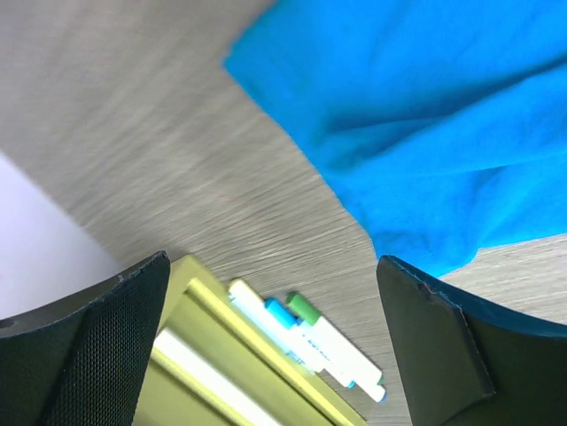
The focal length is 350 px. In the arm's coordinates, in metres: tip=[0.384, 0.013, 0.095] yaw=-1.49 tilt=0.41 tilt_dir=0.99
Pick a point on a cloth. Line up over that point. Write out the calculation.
Cloth: at (423, 106)
Going straight down, the gripper lands at: (317, 175)
Gap right in the image ≈ 0.049 m
Gap up in the image ≈ 0.047 m
Image right, in the arm's axes = (cos(yaw), sin(yaw)) = (cos(-1.49), sin(-1.49)) = (0.081, -0.997)
Image up, in the arm's axes = (-sin(yaw), cos(yaw)) = (0.997, 0.081)
Move = gap right · image right + gap up · image up = 0.049 · (0.081, -0.997) + 0.047 · (0.997, 0.081) = (0.051, -0.045) m
Goal = tip + move = (0.384, 0.013) + (0.051, -0.045) = (0.435, -0.032) m
Distance to move = √(0.051² + (-0.045)²) = 0.068 m
Already lined up (within 0.02 m)? 0.068 ≥ 0.02, so no
